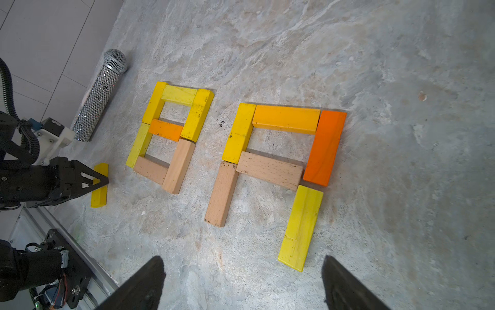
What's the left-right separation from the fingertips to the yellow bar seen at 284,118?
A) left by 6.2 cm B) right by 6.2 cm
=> B
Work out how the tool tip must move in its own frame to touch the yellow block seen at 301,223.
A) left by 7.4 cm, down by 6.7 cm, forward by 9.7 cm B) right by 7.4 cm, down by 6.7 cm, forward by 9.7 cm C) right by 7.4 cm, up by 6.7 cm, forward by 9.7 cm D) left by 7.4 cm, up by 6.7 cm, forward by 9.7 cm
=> B
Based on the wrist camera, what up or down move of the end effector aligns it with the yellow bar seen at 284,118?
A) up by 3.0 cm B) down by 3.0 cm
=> A
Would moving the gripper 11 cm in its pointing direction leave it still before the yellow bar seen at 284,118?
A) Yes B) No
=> A
